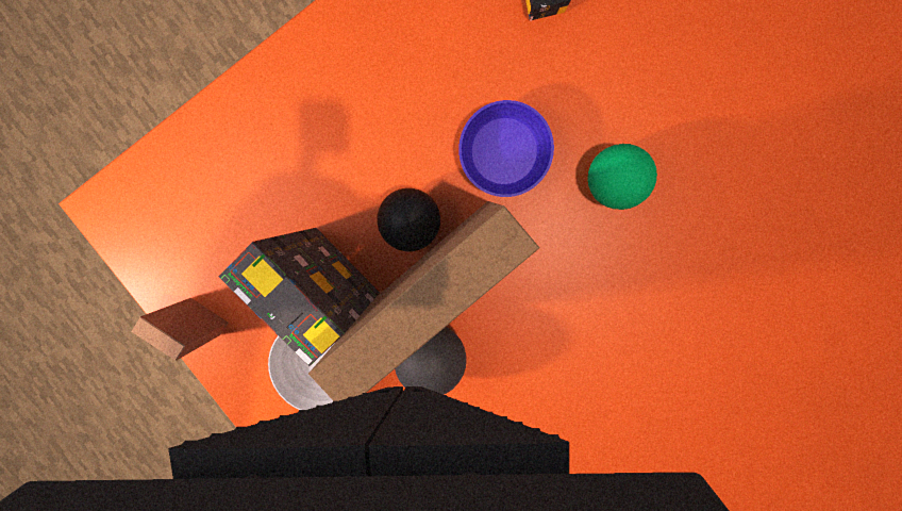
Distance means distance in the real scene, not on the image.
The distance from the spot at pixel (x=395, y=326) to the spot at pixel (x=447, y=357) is 14.6 centimeters.
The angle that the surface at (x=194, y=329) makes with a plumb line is 0°.
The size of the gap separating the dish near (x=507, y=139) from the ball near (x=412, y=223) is 3.6 centimeters.
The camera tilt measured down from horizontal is 82°.
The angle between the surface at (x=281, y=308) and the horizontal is 0°.
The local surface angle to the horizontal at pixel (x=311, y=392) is 45°.
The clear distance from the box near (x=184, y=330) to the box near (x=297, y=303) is 9.7 centimeters.
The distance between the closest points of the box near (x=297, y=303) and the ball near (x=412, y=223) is 4.5 centimeters.
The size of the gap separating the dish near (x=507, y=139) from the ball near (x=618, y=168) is 3.3 centimeters.
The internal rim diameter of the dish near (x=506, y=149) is 7.9 centimeters.
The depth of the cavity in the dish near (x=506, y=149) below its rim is 1.9 centimeters.
